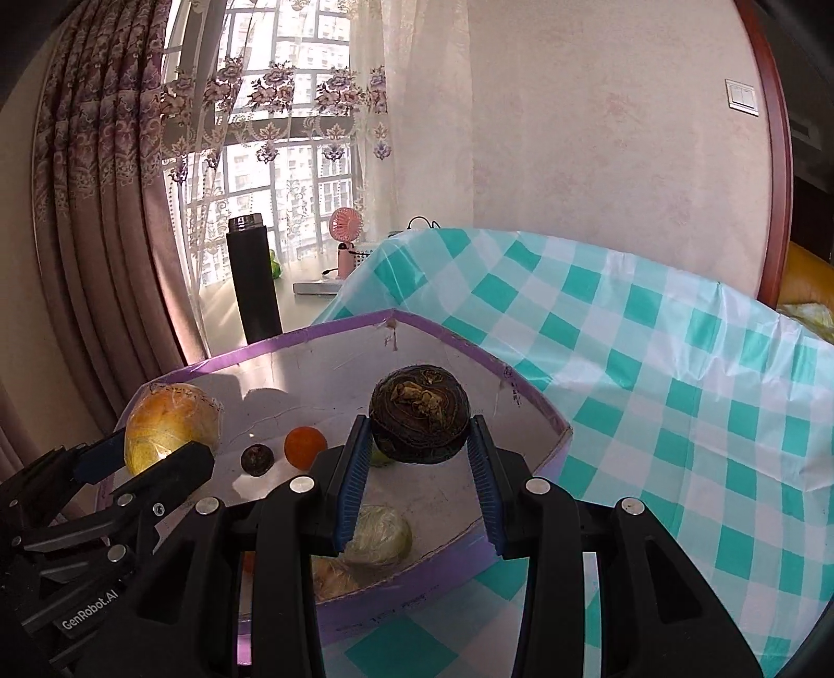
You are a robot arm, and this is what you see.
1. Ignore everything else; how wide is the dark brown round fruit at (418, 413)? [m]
around 0.038 meters
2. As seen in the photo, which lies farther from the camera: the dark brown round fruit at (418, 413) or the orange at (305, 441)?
the orange
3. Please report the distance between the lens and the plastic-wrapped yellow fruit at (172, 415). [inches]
around 4.3 inches
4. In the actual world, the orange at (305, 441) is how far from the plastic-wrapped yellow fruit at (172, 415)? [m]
around 0.195 meters
